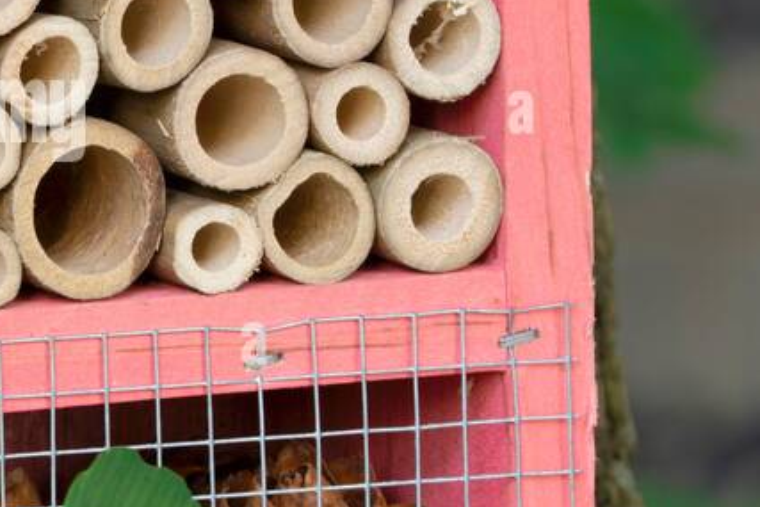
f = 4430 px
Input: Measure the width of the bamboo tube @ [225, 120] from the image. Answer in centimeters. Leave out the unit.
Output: 2.3
